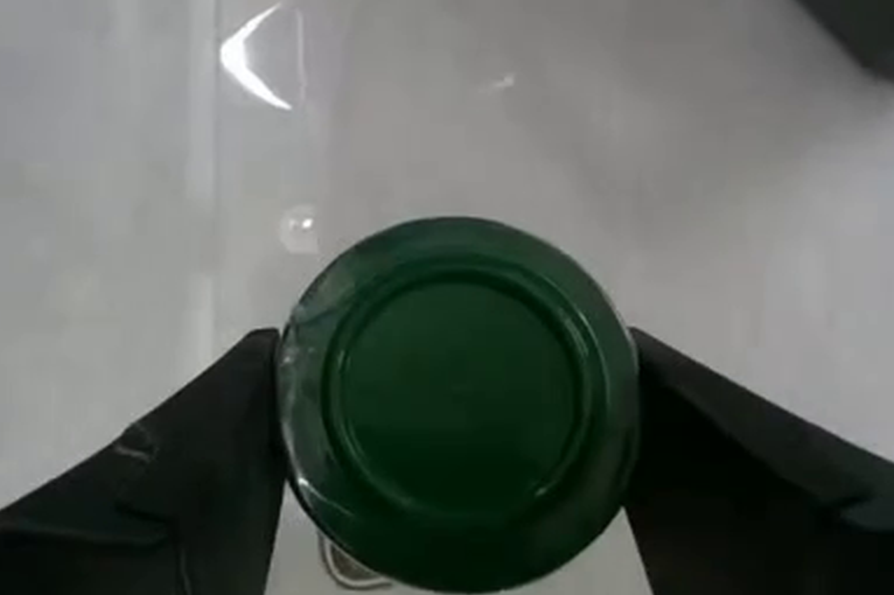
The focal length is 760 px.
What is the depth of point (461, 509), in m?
0.079
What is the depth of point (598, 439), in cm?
8.1
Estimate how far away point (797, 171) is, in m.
0.286
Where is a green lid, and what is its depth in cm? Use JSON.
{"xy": [458, 404], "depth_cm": 8.2}
